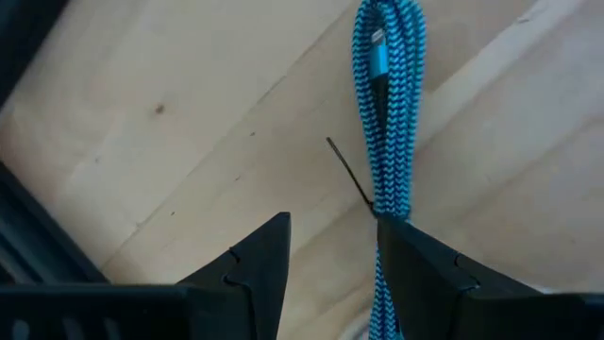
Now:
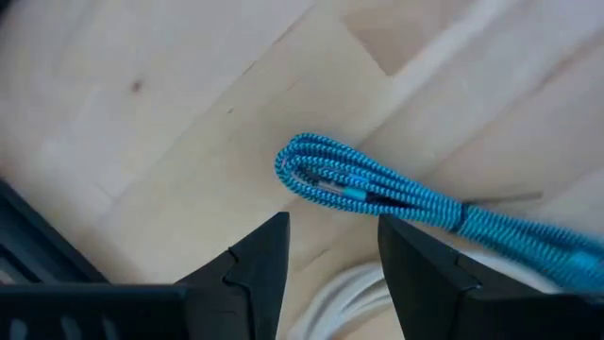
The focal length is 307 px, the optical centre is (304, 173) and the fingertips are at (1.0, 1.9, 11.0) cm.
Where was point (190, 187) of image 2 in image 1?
[213, 212]
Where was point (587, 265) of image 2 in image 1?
out of view
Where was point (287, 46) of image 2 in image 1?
[311, 63]
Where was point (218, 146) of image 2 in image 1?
[241, 170]
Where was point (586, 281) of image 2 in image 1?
out of view
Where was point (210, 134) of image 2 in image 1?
[233, 157]
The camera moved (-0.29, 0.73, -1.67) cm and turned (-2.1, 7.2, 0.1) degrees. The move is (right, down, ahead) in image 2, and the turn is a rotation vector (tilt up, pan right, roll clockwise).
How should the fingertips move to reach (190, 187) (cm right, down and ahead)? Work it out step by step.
In image 1: (213, 212)
Lens distortion: small
With the camera's turn undone = (213, 212) rotated by (2.1, -7.2, -0.1) degrees = (170, 202)
Disparity in x = 170 - 190 = -20 px
Pixels from centre = 170 - 304 = -134 px
Depth = (focal length * move right - pixels from centre * move ahead) / disparity = (307 * (-0.29) - (-134) * (-1.67)) / (-20) = (-89.03 - 223.78) / (-20) = -312.81 / (-20) = 15.6 cm
Right of the camera = (x - centre x) * depth / focal length = (190 - 304) * 15.6 / 307 = -5.8 cm
Down from the camera = (y - centre y) * depth / focal length = (187 - 173) * 15.6 / 307 = 0.7 cm
Offset = (right, down, depth) - fingertips = (-5.8, 0.7, 15.6) - (1.0, 1.9, 11.0) = (-6.8, -1.2, 4.6) cm
Between the fingers? no
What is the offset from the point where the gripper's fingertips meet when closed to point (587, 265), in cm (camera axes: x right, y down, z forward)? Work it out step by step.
In image 1: out of view, so can't triangulate
Depth ≈ 14.4 cm
Right of the camera ≈ 13.4 cm
Down from the camera ≈ 4.4 cm
Offset = (right, down, depth) - fingertips = (13.4, 4.4, 14.4) - (1.0, 1.9, 11.0) = (12.4, 2.5, 3.4) cm
Between the fingers? no
